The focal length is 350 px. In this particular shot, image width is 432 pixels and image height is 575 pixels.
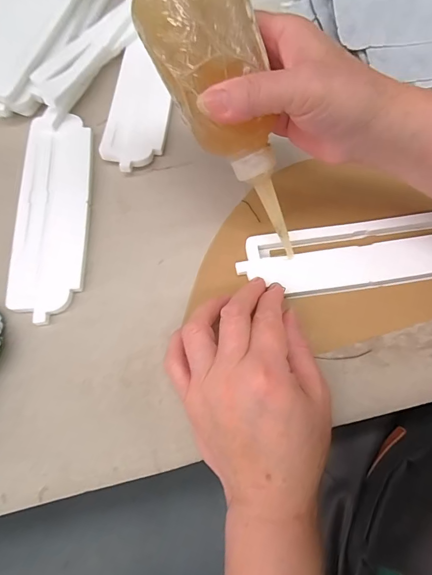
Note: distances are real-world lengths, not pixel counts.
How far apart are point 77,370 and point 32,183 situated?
16.0 cm

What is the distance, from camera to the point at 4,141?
12.75 inches

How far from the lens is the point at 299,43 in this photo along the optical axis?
0.203m

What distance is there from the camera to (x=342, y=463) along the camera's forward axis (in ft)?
1.194

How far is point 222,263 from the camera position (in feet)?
0.928

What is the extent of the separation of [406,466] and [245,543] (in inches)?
8.22

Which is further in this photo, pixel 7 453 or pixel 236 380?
pixel 7 453

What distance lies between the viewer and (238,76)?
20.3 cm

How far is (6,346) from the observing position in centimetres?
25.7

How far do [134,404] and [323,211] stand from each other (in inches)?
8.58

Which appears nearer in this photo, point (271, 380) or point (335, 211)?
point (271, 380)

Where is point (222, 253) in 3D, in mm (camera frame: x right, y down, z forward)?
(6, -27, 285)

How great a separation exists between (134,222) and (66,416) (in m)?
0.152

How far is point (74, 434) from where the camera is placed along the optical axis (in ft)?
0.784

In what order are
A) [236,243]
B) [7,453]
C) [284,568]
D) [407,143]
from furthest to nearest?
[236,243]
[7,453]
[407,143]
[284,568]

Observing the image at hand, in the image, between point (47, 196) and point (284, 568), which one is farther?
point (47, 196)

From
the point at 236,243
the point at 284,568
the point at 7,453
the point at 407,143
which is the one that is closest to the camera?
the point at 284,568

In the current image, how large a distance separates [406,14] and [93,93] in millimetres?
289

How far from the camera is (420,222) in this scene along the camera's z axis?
28.3 cm

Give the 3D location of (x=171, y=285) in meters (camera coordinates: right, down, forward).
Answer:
(-0.034, -0.002, 0.275)

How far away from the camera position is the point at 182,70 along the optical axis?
200 millimetres

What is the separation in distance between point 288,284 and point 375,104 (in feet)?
0.423

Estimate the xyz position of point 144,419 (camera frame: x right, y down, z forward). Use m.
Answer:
(-0.048, 0.090, 0.245)
